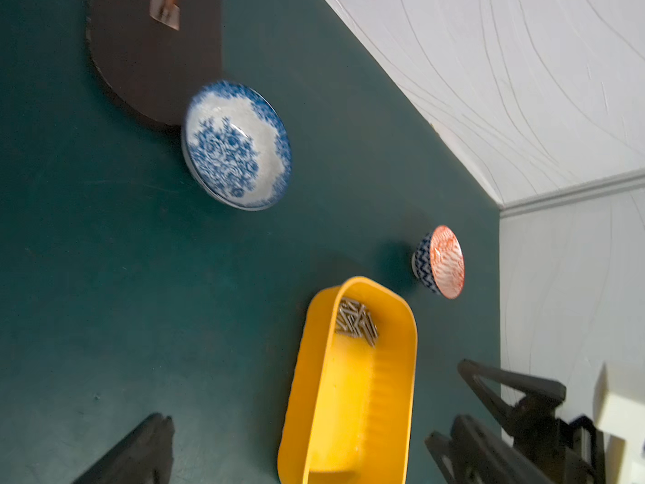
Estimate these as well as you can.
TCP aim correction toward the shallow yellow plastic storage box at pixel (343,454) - right 3.8 centimetres, down 29.2 centimetres
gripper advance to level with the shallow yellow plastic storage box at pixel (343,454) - 18.0 centimetres
